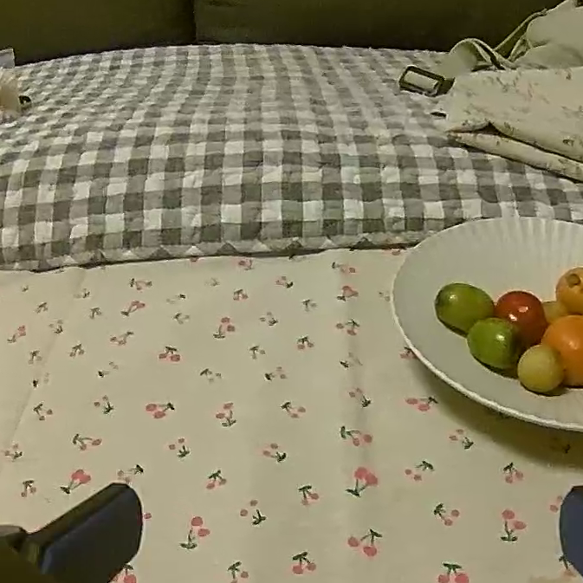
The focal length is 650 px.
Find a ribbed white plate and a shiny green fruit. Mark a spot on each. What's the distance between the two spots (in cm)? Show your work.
Ribbed white plate: pixel (500, 255), depth ≈ 44.3 cm
Shiny green fruit: pixel (462, 306), depth ≈ 37.4 cm
Offset across the image ≈ 5.7 cm
Depth offset = 44.3 - 37.4 = 6.9 cm
Distance = √(offset across the image² + depth offset²) = √(5.7² + 6.9²) = 8.9 cm
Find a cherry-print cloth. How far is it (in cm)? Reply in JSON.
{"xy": [337, 508], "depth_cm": 30.8}
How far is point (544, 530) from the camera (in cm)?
29.6
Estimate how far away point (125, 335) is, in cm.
41.6
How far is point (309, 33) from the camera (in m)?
0.867
